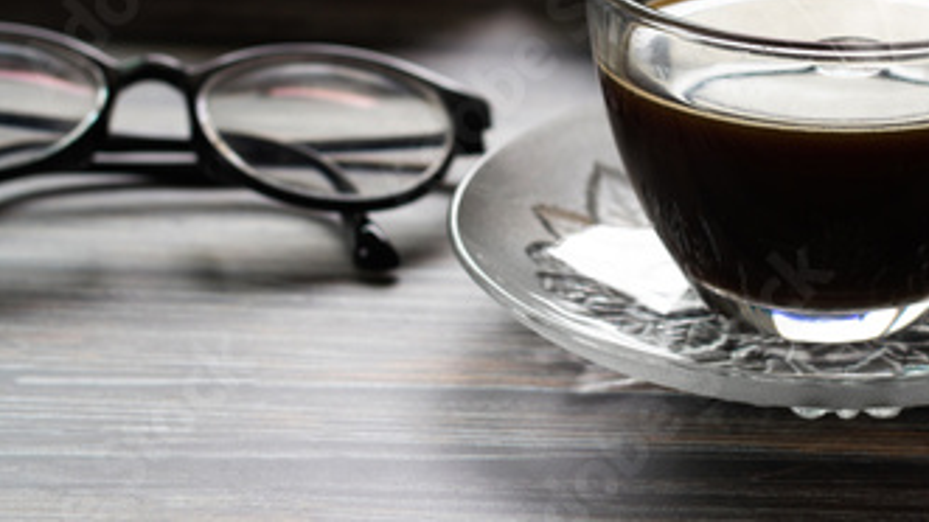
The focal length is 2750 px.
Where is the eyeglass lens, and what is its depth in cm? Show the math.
Position in the image: (326, 127)
Opposite edges: (200, 105), (450, 144)
Span in the image = sqrt((450 - 200)^2 + (144 - 105)^2) = 253 px
True span: about 5.5 cm
Distance from the camera = focal length * true span / span in the image = 2750 * 5.5 / 253 = 59.8 cm
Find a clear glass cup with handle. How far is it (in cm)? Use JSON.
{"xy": [854, 91], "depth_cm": 47.7}
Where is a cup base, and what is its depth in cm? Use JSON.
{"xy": [820, 318], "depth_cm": 49.4}
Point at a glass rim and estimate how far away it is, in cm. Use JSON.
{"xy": [834, 51], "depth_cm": 45.9}
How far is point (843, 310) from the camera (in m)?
0.493
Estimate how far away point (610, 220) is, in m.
0.546
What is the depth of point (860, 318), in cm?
49.5
